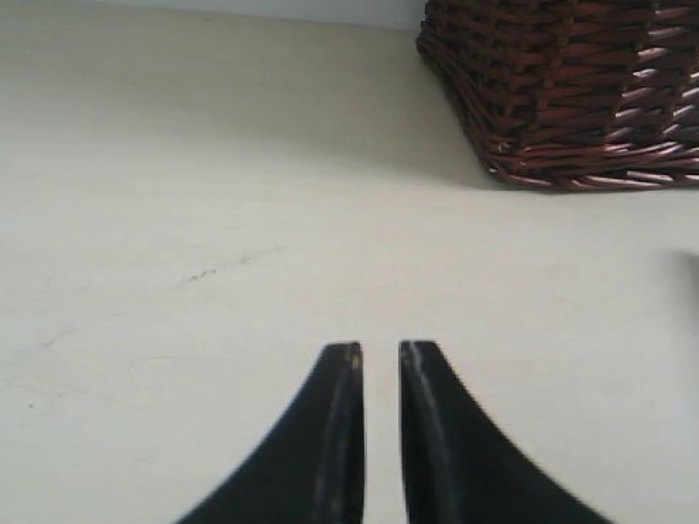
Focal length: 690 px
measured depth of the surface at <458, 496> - 7.4 cm
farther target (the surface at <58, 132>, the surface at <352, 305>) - the surface at <58, 132>
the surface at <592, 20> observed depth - 39.0 cm
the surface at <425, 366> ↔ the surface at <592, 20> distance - 34.9 cm
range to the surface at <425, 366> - 10.5 cm
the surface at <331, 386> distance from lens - 10.0 cm
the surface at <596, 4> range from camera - 38.3 cm
